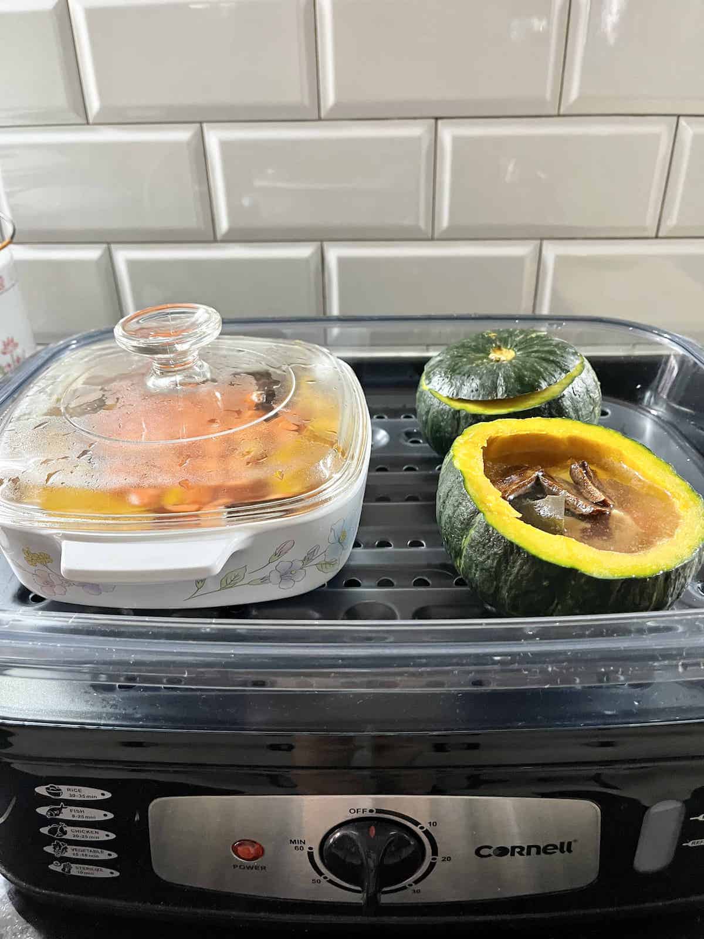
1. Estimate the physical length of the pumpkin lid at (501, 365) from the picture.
100 mm
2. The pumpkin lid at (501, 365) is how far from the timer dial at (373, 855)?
300 mm
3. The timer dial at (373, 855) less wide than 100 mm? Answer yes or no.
Yes
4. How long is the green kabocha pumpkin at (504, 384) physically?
112 mm
